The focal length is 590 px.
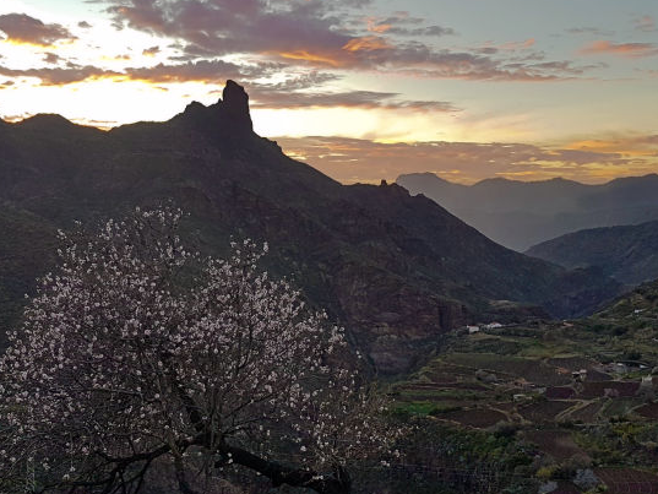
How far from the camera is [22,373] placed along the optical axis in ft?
40.4

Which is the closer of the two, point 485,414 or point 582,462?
point 582,462

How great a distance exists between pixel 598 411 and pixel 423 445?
22633 mm

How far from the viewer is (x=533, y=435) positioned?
222 ft

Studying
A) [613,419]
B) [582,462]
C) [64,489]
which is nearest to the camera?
[64,489]

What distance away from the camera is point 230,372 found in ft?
44.3

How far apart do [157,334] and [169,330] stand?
43 centimetres

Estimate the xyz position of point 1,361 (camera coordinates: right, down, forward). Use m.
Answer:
(-7.58, 2.65, 13.09)

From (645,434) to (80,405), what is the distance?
213 ft

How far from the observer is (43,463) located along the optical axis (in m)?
11.8

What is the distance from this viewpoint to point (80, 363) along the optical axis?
1280 cm

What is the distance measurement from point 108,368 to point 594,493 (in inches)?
1960

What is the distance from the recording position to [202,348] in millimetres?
13657

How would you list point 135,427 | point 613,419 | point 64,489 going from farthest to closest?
point 613,419 > point 64,489 > point 135,427

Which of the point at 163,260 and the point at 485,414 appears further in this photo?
the point at 485,414

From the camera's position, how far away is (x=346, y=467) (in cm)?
1510

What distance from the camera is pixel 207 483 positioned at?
1314 cm

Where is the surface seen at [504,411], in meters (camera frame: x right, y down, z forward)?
(23.23, 22.08, 80.24)

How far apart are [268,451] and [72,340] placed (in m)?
5.85

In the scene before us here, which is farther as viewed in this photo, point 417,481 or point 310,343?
point 417,481

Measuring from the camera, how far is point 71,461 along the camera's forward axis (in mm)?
12634

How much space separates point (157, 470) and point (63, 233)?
44.1 metres

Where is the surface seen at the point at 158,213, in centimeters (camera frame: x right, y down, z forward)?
(-470, -89, 1600)
